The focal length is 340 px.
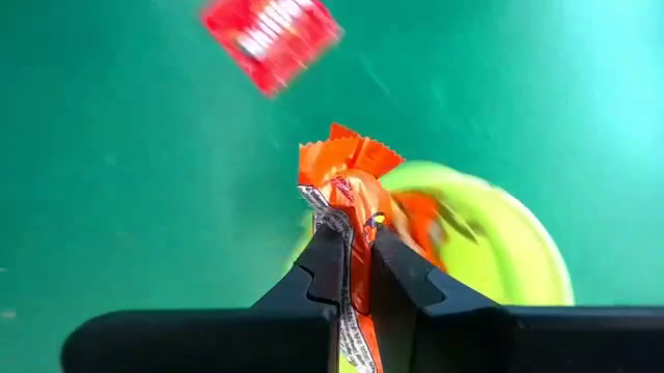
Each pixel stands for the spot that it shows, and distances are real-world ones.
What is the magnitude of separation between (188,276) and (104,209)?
81 mm

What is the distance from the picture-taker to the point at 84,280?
25.7cm

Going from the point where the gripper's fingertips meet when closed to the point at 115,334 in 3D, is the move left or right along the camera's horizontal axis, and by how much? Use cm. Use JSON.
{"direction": "left", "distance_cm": 3.3}

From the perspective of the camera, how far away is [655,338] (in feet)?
0.121

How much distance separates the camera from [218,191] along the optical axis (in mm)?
263

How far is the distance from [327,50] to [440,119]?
10.7cm

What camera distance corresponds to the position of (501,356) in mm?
37

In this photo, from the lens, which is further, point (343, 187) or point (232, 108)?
point (232, 108)

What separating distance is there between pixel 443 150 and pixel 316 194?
212 mm

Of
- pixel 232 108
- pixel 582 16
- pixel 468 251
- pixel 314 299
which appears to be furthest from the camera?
pixel 582 16

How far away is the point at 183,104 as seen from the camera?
0.257 meters

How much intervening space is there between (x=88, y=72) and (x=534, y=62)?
1.163 ft

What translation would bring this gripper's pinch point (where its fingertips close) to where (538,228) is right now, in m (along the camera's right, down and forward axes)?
(0.094, 0.003, 0.057)

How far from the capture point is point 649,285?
0.304 m

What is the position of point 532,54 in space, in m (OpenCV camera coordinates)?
(0.171, -0.110, 0.281)

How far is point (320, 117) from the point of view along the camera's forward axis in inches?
10.51

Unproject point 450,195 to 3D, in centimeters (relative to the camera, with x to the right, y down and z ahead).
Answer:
(7.1, 0.6, 19.7)

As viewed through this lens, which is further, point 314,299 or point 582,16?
point 582,16

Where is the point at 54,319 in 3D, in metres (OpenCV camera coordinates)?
(-0.212, 0.104, 0.257)

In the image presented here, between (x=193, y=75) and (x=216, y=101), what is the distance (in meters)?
0.026

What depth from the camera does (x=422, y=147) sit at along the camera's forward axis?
10.88 inches

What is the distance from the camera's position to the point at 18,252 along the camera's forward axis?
0.252 meters

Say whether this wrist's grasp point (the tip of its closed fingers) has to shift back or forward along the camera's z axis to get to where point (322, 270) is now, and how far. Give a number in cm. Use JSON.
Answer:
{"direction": "back", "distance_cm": 3.7}

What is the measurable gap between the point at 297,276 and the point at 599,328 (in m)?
0.050

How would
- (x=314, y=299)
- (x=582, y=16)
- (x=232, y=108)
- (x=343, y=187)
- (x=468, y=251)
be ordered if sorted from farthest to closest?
(x=582, y=16) → (x=232, y=108) → (x=468, y=251) → (x=343, y=187) → (x=314, y=299)

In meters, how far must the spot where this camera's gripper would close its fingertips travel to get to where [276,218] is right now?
0.168
